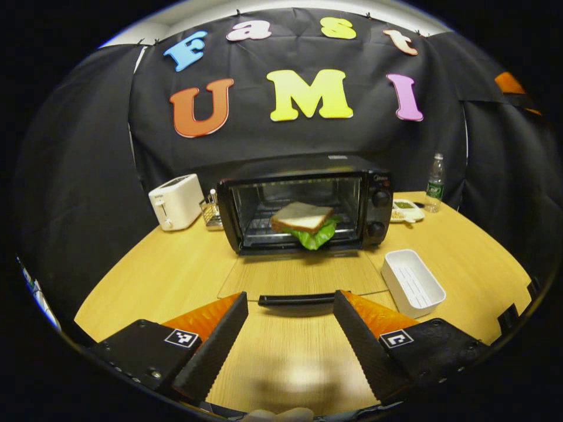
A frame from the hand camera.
Query: How far is the plastic bottle at (x=436, y=183) from where the picture was taken? Give it in centimetres. Just the number.
Result: 41
Query: How far is the electric oven at (x=307, y=197) from where the picture was taken? Give it in centimetres. Just the number.
Result: 53
Query: How far is the door handle at (x=297, y=299) from where the picture was taken? Give it in centimetres. Just the number.
Result: 24
Query: How far is point (x=302, y=319) from where the picture was taken? Give it in centimetres. Just the number.
Result: 23
Query: How far is point (x=318, y=329) from where the picture was taken? Give it in centimetres. Just the number.
Result: 21
